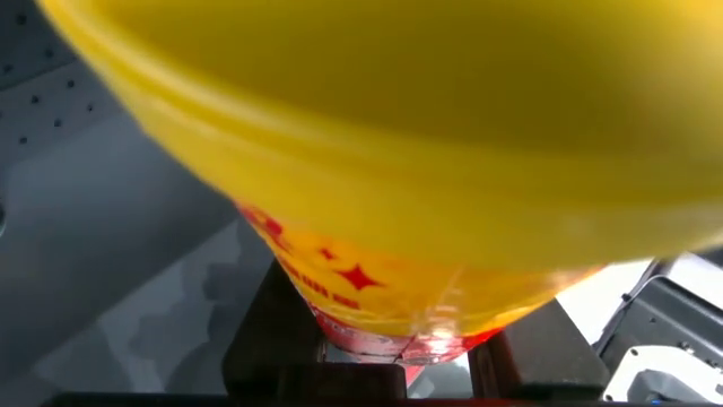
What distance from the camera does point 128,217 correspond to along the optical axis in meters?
0.255

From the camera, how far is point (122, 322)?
0.222 metres

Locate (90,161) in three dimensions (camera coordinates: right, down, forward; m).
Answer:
(-0.204, -0.035, 0.273)

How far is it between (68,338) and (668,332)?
500mm

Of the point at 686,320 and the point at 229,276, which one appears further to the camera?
the point at 686,320

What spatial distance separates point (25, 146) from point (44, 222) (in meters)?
0.066

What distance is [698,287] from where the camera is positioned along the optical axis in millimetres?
386

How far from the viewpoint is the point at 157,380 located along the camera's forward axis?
207 mm

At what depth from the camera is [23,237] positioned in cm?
24.0

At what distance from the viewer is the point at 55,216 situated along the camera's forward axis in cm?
24.9

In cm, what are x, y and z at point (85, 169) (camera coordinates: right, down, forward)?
(-20.6, -2.9, 27.0)

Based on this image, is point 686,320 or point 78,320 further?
point 686,320

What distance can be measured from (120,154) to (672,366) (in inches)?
19.95

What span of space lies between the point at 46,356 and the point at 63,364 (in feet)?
0.039

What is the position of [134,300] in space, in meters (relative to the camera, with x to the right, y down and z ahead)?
(-0.143, 0.058, 0.230)

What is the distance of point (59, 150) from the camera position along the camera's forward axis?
0.897 feet

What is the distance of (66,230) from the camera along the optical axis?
0.805 feet

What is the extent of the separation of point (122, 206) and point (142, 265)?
5.1cm

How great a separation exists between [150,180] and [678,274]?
522 mm

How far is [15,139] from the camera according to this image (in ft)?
0.863
